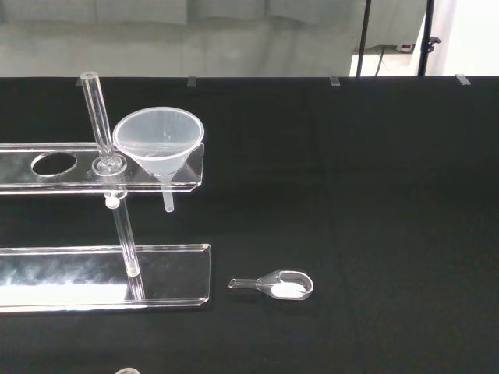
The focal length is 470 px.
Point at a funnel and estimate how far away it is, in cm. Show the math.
Location: (160, 143)
Edge pixels: (143, 168), (201, 122)
Span in pixels = sqrt((201 - 143)**2 + (168 - 122)**2) = 74 px
True span ~ 7.6 cm
Depth = focal length * true span / span in pixels = 470 * 7.6 / 74 = 48.3 cm
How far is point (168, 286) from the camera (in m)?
0.614
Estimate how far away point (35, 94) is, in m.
0.979
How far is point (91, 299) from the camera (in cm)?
59.6
